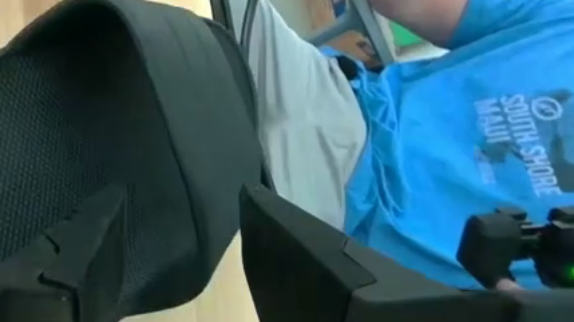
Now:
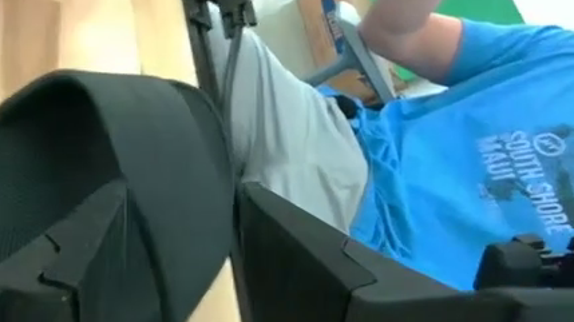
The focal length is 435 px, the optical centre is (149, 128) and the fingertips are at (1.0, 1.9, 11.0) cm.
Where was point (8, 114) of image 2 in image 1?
[34, 38]
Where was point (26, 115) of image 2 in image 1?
[52, 41]
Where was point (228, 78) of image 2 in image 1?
[246, 23]
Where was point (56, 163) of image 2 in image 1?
[84, 95]
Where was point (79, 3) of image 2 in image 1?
out of view
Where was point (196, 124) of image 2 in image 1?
[227, 63]
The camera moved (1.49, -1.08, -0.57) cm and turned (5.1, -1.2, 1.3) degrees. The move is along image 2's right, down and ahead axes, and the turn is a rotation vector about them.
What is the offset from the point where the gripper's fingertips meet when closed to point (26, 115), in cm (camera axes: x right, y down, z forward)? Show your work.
Same point in image 1: (52, 41)
Lens distortion: small
Corrected for the turn = (52, 41) rotated by (-5.1, 1.2, -1.3) degrees = (61, 83)
Disparity in x = 61 - 26 = 35 px
Pixels from centre = 61 - 149 = -88 px
Depth = (focal length · move right - pixels from centre · move ahead) / disparity = (435 · 1.49 - (-88) · (-0.57)) / 35 = (648.15 - 50.16) / 35 = 597.99 / 35 = 17.1 cm
Right of the camera = (x - centre x) · depth / focal length = (26 - 149) · 17.1 / 435 = -4.8 cm
Down from the camera = (y - centre y) · depth / focal length = (115 - 128) · 17.1 / 435 = -0.5 cm
Offset = (right, down, depth) - fingertips = (-4.8, -0.5, 17.1) - (1.0, 1.9, 11.0) = (-5.8, -2.4, 6.1) cm
If I closed now, would that point be between the fingertips? no
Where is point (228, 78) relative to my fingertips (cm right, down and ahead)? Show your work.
Same point in image 1: (246, 23)
Lens distortion: small
Corrected for the turn = (246, 23) rotated by (-5.1, 1.2, -1.3) degrees = (252, 61)
Disparity in x = 252 - 228 = 24 px
Pixels from centre = 252 - 149 = 103 px
Depth = (focal length · move right - pixels from centre · move ahead) / disparity = (435 · 1.49 - 103 · (-0.57)) / 24 = (648.15 - (-58.71)) / 24 = 706.86 / 24 = 29.5 cm
Right of the camera = (x - centre x) · depth / focal length = (228 - 149) · 29.5 / 435 = 5.4 cm
Down from the camera = (y - centre y) · depth / focal length = (78 - 128) · 29.5 / 435 = -3.4 cm
Offset = (right, down, depth) - fingertips = (5.4, -3.4, 29.5) - (1.0, 1.9, 11.0) = (4.4, -5.3, 18.5) cm
If I closed now, would that point be between the fingertips? no
